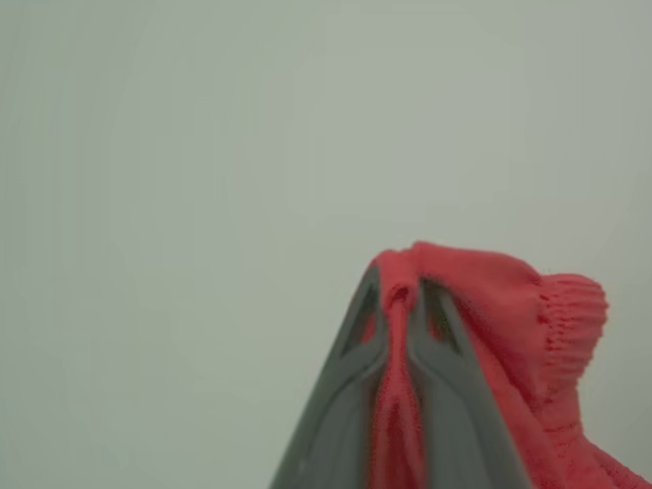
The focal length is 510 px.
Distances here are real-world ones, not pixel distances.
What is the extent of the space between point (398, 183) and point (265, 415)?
24.1 cm

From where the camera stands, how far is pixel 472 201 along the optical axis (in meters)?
0.424

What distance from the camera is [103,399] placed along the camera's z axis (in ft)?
1.518

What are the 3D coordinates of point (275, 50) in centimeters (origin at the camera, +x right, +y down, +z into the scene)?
(-4.0, -16.0, 42.2)

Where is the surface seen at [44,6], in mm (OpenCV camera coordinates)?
(-222, -189, 423)

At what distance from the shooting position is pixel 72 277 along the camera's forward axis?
44.7 cm

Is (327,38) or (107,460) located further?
(107,460)

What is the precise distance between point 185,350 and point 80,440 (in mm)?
132

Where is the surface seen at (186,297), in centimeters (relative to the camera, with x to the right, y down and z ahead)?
(-11.9, 4.6, 44.7)

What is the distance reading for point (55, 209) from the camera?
440mm

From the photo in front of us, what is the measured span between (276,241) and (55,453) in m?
0.285

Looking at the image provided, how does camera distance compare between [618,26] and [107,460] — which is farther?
[107,460]

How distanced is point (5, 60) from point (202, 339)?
0.276 m

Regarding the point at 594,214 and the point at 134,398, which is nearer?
the point at 594,214

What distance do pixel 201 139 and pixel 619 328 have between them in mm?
402

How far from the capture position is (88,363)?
458mm

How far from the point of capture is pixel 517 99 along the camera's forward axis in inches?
16.28

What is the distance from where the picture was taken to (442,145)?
423mm

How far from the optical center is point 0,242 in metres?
0.443

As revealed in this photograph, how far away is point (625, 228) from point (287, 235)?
0.971 feet

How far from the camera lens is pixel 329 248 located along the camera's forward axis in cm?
43.7
